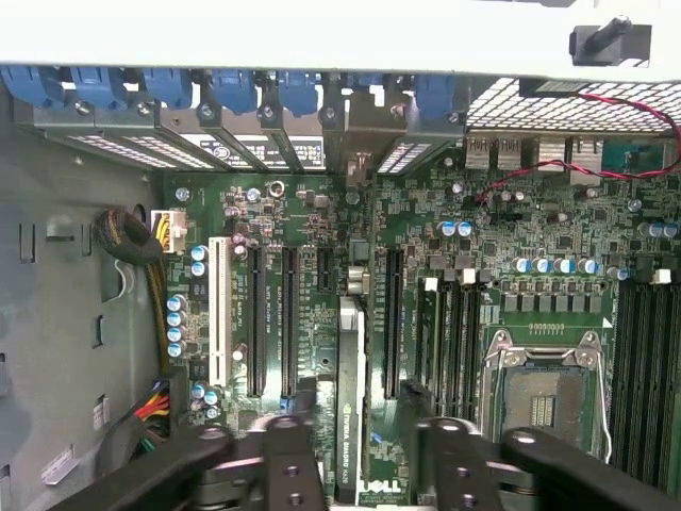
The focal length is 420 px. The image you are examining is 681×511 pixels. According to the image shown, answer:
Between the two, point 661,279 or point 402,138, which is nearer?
point 402,138

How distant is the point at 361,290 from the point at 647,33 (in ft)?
0.432

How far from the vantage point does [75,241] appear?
0.174 m

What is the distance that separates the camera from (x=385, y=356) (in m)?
0.253

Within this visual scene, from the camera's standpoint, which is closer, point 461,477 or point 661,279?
point 461,477

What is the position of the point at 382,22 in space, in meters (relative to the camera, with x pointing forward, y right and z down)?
(0.096, 0.010, -0.055)

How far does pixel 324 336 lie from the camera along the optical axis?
0.831ft

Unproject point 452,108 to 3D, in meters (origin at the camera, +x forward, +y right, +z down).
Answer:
(0.136, 0.037, -0.050)

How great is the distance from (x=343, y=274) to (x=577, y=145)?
0.144 metres

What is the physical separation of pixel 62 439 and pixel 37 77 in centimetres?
13.7

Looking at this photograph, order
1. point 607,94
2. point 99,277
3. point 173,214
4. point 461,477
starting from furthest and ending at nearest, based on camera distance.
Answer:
point 173,214 → point 99,277 → point 607,94 → point 461,477

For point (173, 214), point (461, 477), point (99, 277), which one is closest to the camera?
point (461, 477)

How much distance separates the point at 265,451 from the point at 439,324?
0.176m

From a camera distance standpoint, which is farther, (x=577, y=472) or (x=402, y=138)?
(x=402, y=138)

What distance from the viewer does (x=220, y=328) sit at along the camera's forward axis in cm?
23.9

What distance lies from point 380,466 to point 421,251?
0.136 meters

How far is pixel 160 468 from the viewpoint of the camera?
0.083m

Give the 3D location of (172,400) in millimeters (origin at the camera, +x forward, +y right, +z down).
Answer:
(231, -93, 78)

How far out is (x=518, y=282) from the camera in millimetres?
253

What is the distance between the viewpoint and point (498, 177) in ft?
0.809

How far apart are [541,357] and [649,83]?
192mm

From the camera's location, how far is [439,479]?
0.081 meters

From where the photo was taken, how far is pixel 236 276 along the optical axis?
24.9 centimetres
